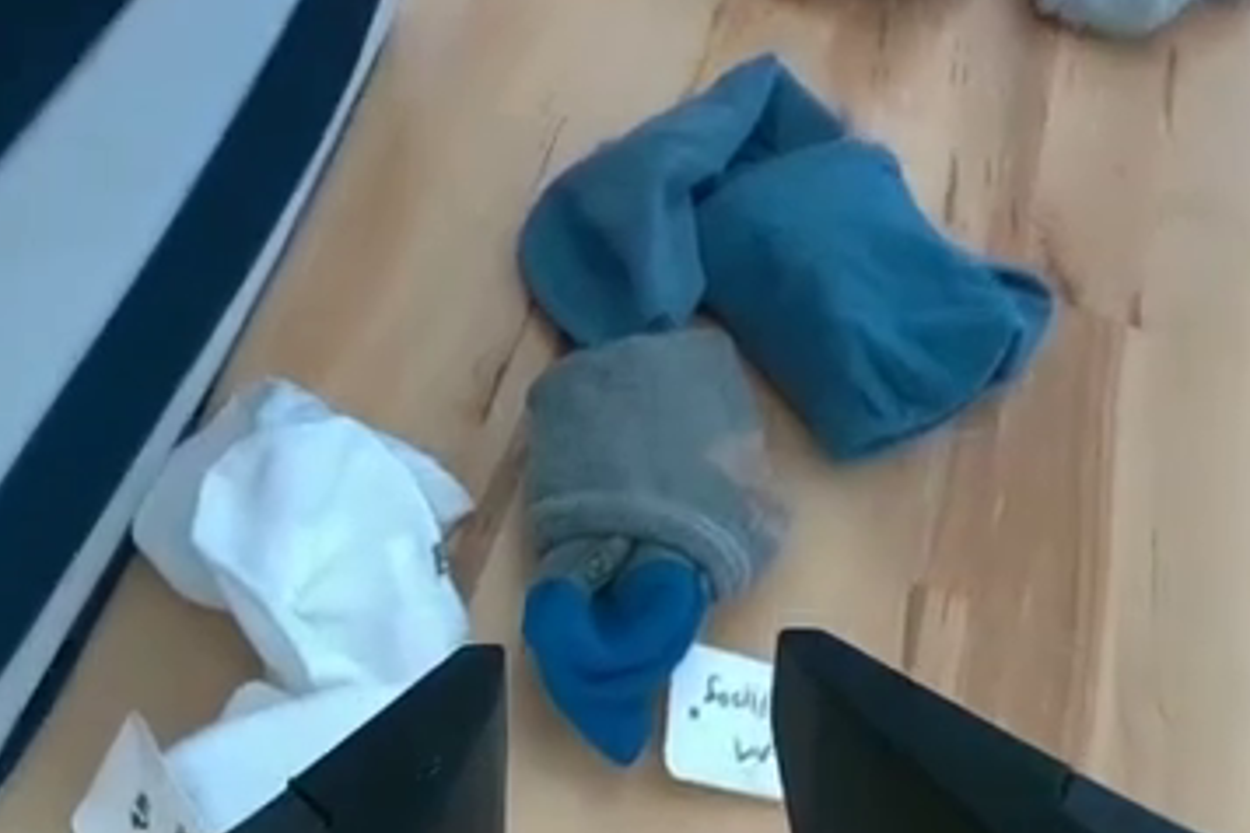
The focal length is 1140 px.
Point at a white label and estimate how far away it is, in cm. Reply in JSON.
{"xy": [723, 680], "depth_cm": 32.0}
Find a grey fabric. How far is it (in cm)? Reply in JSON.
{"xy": [646, 474], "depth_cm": 30.9}
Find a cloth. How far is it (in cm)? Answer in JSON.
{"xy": [740, 211], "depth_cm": 36.2}
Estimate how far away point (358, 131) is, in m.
0.414
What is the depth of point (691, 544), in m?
0.304
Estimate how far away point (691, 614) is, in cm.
29.5
